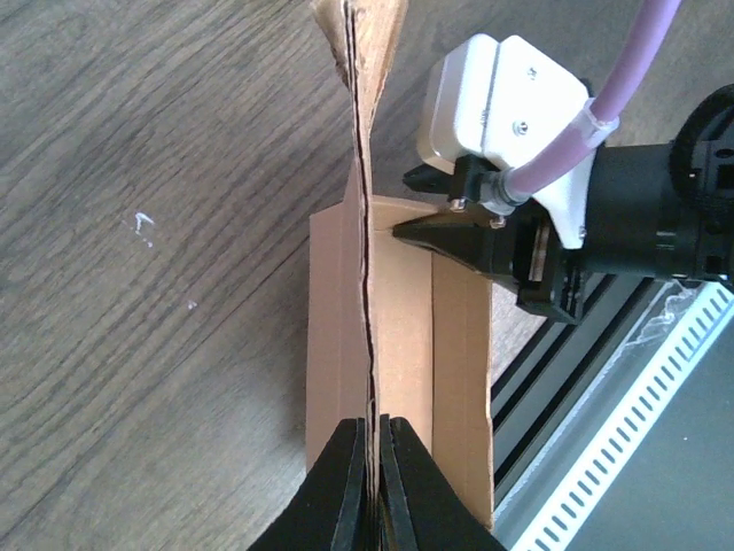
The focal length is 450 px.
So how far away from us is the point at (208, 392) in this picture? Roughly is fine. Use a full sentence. The range from the camera to the point at (208, 392) is 296 mm.
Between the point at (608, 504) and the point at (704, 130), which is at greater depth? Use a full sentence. When the point at (608, 504) and the point at (704, 130) are compared by camera distance, the farther is the point at (608, 504).
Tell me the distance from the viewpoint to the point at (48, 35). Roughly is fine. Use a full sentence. The picture puts the point at (48, 35) at a depth of 278 mm.
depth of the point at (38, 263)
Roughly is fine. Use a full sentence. The point at (38, 263) appears at a camera distance of 274 mm.
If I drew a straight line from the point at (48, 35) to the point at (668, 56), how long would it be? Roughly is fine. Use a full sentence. The real-world distance between the point at (48, 35) and the point at (668, 56) is approximately 475 mm.
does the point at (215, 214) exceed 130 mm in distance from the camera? Yes.
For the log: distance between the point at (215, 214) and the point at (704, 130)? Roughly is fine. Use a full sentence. From the point at (215, 214) to the point at (704, 130) it is 265 mm.
